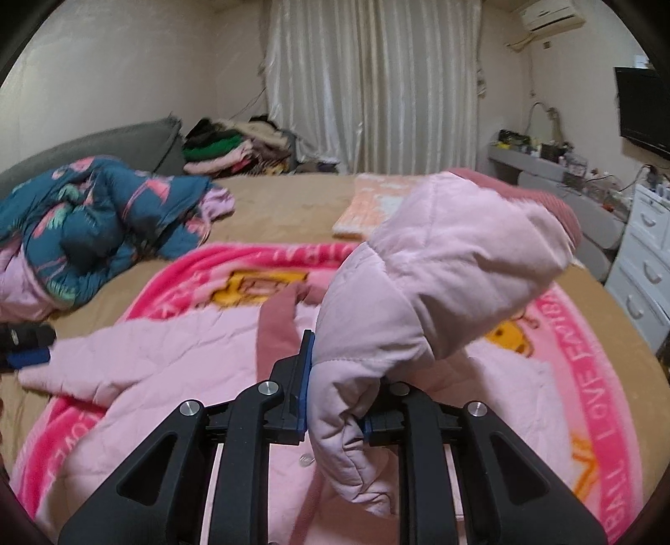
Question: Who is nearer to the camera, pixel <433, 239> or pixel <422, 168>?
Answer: pixel <433, 239>

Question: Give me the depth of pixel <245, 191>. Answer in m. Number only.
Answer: 1.25

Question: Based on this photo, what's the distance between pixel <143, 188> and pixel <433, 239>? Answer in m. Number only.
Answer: 0.81

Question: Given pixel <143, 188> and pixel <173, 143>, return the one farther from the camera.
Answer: pixel <173, 143>

